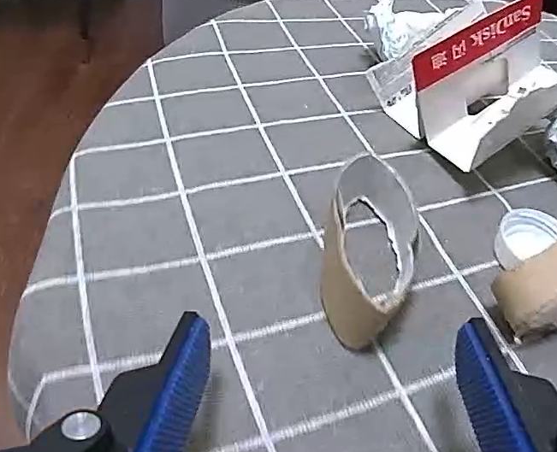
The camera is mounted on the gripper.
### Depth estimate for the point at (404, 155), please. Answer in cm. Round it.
22 cm

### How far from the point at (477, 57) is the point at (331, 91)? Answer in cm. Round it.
7 cm

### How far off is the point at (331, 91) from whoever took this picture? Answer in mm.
246 mm

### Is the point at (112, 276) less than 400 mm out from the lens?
yes

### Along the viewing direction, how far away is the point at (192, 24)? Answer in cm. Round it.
103 cm

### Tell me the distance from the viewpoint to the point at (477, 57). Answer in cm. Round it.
20 cm

